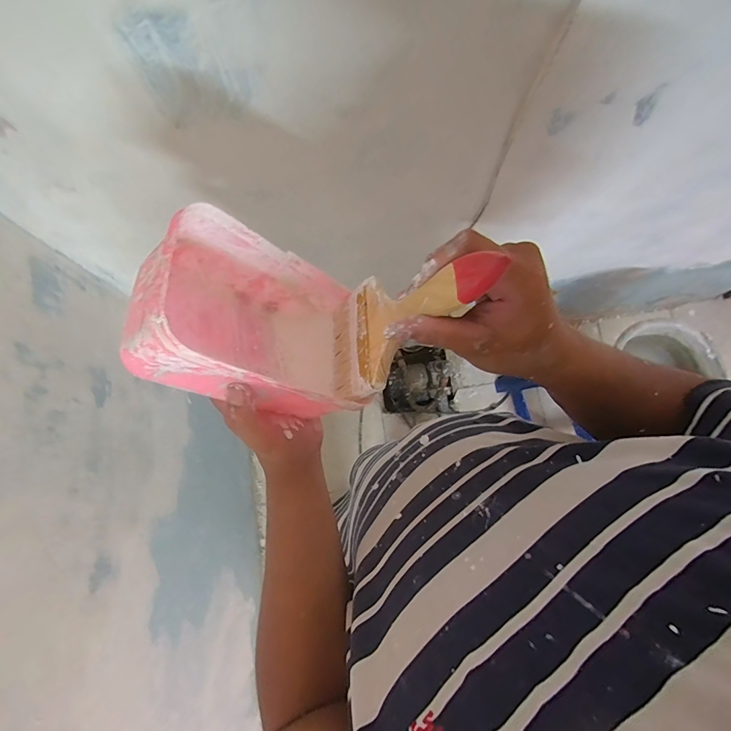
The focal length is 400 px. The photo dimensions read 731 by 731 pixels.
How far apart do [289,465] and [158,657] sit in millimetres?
658

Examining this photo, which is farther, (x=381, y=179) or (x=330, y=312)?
(x=381, y=179)

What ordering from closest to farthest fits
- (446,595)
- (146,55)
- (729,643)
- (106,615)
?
1. (729,643)
2. (446,595)
3. (146,55)
4. (106,615)

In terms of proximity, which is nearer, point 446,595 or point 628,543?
point 628,543

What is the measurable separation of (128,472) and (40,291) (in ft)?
1.069

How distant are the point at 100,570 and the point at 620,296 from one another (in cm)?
151.5

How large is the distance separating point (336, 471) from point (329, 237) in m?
0.937

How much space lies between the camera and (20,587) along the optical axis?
469 millimetres

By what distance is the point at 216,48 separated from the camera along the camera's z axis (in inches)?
13.87

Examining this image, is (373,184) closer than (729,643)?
No

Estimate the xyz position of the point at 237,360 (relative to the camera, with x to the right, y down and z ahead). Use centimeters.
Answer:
(-10.6, -0.4, 33.1)

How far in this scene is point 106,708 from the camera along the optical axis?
22.52 inches

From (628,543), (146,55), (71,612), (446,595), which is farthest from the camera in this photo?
(71,612)

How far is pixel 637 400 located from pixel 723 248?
1.087 metres

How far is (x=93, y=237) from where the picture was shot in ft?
1.907

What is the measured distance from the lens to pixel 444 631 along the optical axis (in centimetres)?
21.8

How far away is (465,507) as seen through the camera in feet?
0.963

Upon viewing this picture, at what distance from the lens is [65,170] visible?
464 mm

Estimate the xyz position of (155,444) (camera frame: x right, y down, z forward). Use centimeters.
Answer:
(-41.2, 15.5, 77.7)

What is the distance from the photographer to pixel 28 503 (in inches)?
19.45

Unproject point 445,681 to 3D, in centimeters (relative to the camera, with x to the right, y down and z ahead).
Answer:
(3.9, 15.5, 19.5)

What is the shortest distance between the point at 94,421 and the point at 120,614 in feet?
1.021

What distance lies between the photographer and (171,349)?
216 millimetres
